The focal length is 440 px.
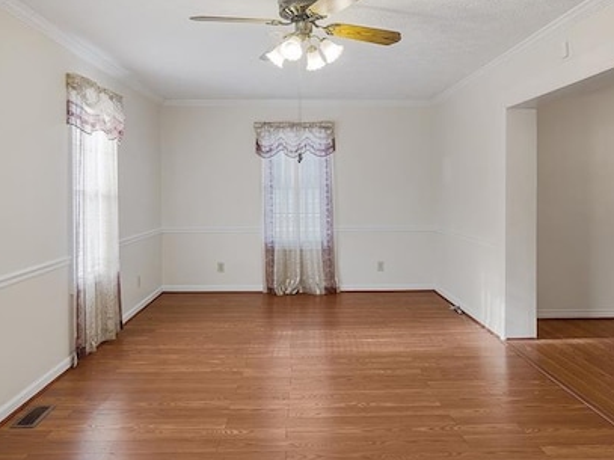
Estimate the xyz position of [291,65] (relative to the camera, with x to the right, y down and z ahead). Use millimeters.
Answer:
(-138, -1498, 3891)

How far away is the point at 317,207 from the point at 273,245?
2.39 feet

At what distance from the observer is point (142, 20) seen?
2.73 m

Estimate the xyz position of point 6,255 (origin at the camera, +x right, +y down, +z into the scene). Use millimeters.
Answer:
(-1724, 142, 2511)

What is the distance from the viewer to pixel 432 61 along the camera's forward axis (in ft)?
12.4

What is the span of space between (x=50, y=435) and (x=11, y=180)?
1442mm

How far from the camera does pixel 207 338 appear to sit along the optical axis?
3991 mm

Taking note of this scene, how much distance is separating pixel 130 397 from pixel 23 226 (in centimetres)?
126

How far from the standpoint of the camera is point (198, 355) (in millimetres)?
3608

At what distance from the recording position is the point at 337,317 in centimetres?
465

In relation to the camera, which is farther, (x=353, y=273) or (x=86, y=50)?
(x=353, y=273)

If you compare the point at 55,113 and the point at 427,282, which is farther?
the point at 427,282

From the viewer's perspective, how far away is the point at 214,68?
389 centimetres

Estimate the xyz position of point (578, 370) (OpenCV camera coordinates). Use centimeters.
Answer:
(195, 100, 332)

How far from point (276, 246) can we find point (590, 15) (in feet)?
13.0

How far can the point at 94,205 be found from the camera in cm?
349

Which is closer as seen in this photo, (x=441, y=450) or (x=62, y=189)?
(x=441, y=450)

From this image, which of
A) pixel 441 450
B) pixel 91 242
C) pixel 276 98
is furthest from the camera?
pixel 276 98

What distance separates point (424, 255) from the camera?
5.79 metres

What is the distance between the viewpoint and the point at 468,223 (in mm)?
4619

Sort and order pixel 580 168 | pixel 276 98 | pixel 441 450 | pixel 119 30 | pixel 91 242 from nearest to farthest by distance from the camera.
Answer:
pixel 441 450 → pixel 119 30 → pixel 91 242 → pixel 580 168 → pixel 276 98

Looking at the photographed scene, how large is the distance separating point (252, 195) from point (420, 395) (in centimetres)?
338

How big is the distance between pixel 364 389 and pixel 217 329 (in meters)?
1.75
